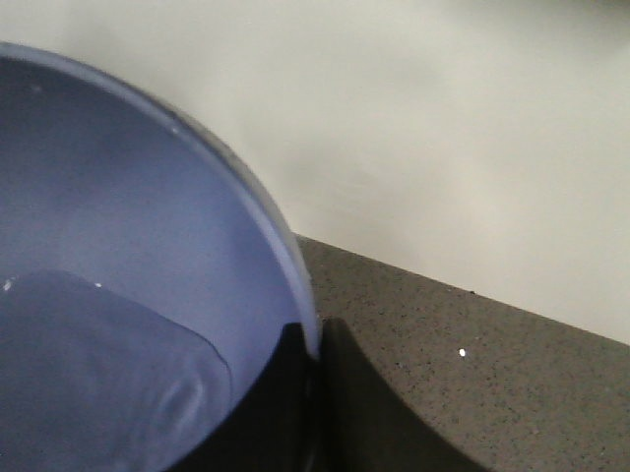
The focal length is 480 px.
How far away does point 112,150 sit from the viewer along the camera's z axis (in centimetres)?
15.1

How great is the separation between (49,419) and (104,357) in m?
0.027

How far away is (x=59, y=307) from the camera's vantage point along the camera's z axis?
0.596 feet

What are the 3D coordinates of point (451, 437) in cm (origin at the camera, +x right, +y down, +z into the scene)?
(10.0, 15.9, 36.6)

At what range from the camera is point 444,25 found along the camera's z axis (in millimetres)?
262

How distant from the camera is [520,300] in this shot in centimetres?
45.1

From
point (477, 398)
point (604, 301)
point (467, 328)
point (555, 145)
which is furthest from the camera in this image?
point (604, 301)

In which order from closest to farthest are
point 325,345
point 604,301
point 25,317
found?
point 325,345
point 25,317
point 604,301

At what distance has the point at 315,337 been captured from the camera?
103 mm

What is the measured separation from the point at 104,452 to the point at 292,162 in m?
0.238

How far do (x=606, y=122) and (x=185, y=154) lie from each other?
0.270 metres

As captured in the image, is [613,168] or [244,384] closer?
[244,384]

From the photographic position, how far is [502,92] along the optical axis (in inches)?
11.41

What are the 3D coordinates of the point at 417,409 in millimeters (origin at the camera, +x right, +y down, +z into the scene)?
(76, 141, 371)

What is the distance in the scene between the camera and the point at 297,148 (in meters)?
0.350

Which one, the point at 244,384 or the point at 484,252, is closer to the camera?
the point at 244,384

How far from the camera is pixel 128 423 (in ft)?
0.554

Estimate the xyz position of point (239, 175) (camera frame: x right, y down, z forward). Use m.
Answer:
(-0.050, -0.032, 0.306)

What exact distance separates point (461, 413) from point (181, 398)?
277 millimetres

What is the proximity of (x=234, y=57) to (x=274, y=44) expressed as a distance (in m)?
0.028

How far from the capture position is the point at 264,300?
15.3cm

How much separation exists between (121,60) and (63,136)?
0.185 metres
